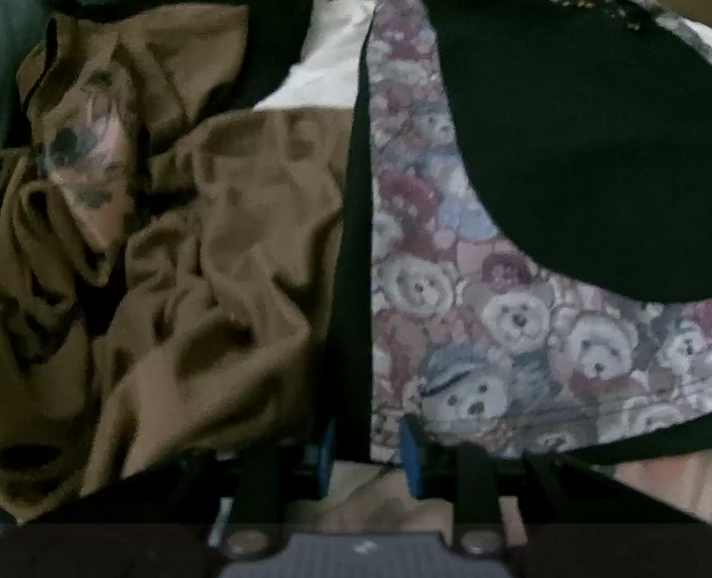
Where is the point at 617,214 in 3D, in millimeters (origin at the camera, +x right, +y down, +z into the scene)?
(163, -51, 210)

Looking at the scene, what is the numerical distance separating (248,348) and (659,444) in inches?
8.57

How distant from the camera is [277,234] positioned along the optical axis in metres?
0.210

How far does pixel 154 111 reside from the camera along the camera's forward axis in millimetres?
226

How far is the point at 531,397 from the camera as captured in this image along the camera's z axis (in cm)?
17.7

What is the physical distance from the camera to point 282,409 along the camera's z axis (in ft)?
0.519

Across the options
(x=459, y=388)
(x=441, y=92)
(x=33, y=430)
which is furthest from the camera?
(x=441, y=92)

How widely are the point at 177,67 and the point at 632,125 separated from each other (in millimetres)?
348

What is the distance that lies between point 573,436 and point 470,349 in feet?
0.227

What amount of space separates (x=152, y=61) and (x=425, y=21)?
9.19 inches

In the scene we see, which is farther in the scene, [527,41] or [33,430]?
[527,41]

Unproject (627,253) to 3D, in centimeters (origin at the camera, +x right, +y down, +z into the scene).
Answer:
(16.3, -2.5, 20.0)

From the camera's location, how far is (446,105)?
0.254m

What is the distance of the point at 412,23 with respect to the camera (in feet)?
0.980

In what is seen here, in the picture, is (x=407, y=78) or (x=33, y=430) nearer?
(x=33, y=430)

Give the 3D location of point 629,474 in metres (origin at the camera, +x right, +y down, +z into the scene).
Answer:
(0.138, 0.090, 0.150)

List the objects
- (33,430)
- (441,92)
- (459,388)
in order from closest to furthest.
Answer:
(33,430) < (459,388) < (441,92)

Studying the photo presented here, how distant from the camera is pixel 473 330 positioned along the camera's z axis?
19.6 cm

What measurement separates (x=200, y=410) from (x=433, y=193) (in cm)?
17.2

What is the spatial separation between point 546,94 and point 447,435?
0.257 meters

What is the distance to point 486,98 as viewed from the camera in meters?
0.255

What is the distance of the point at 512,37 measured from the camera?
0.291 m
